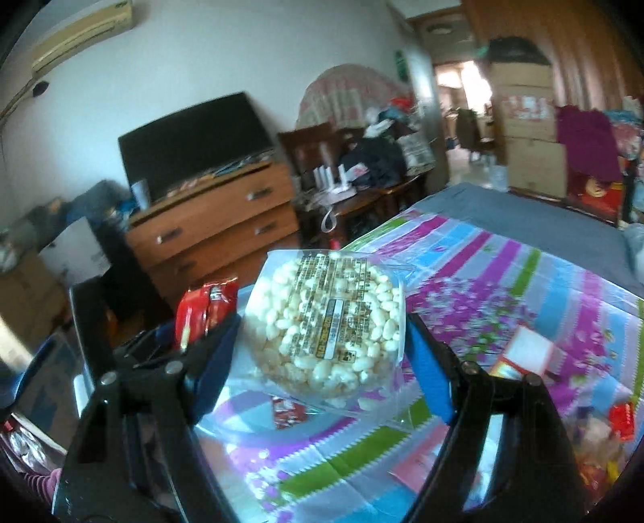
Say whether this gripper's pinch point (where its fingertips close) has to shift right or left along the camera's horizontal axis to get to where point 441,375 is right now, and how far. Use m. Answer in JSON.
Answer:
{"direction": "right", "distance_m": 0.041}

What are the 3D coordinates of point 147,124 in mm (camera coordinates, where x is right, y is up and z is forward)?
(-1002, 776, 1049)

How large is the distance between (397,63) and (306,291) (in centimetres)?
291.8

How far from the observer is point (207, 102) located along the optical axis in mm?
1214

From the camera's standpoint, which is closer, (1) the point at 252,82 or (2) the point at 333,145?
(1) the point at 252,82

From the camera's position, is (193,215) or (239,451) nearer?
(239,451)

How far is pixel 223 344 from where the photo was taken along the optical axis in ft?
0.29

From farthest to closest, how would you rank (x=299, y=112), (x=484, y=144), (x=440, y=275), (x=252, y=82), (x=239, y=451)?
(x=484, y=144) > (x=299, y=112) > (x=252, y=82) > (x=440, y=275) > (x=239, y=451)

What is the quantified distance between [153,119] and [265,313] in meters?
1.62

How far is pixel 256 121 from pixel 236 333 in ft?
5.00

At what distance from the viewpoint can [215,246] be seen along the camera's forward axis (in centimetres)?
108.4

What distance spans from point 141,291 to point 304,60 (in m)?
1.91

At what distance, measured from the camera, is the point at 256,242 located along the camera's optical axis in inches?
47.61

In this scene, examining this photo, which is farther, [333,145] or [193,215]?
[333,145]

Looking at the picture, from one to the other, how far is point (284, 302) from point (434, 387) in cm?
7.4

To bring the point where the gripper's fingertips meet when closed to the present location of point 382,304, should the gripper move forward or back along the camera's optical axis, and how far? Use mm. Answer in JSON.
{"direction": "back", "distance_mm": 22}

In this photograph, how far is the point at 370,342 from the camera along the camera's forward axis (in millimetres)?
97

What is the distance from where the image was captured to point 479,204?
904 millimetres

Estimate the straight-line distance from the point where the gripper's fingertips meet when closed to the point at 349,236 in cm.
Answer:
143.5

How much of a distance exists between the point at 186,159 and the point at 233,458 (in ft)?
4.30

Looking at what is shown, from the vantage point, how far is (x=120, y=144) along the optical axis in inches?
38.25

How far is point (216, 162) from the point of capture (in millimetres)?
1184

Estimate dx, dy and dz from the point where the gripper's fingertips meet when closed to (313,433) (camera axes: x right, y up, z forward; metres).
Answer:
(-0.007, -0.250, 0.193)

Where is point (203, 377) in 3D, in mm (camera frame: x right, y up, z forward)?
(-37, -40, 68)

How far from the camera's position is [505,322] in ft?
1.35

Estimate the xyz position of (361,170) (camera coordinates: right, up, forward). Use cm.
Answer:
(30.9, 60.3, 165.4)

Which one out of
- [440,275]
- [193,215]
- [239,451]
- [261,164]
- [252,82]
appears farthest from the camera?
[252,82]
